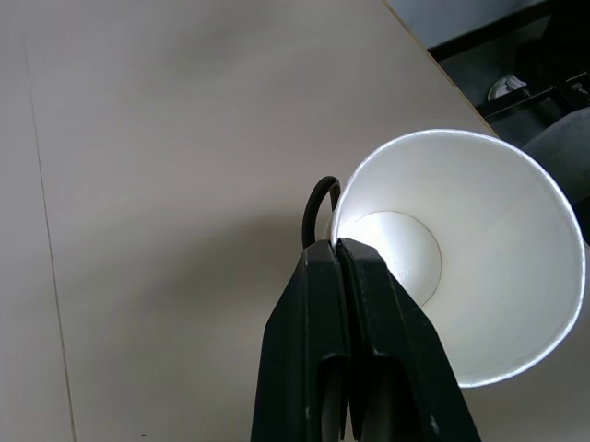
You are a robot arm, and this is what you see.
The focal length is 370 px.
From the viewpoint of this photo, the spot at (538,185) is 0.101 m away.
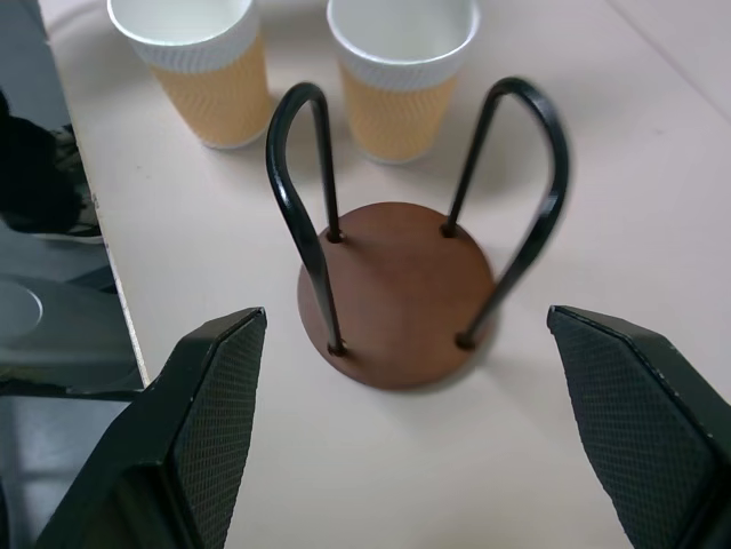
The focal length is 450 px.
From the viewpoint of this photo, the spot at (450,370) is 0.228 m away.
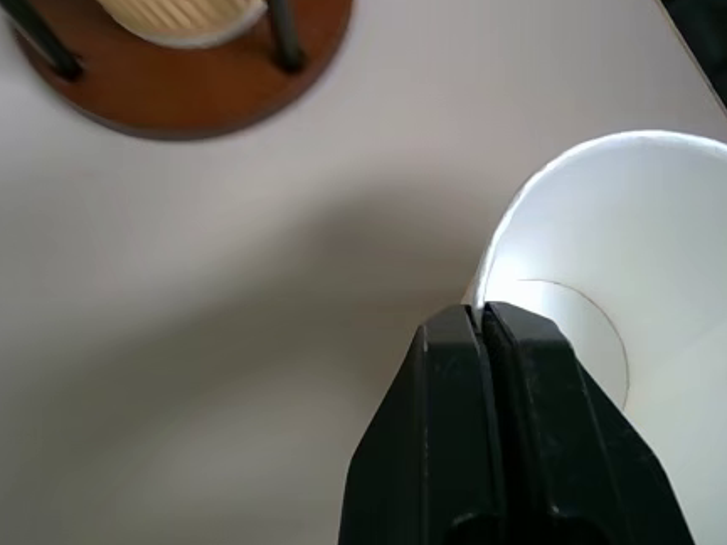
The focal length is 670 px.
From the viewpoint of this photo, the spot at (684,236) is 0.135 m away.
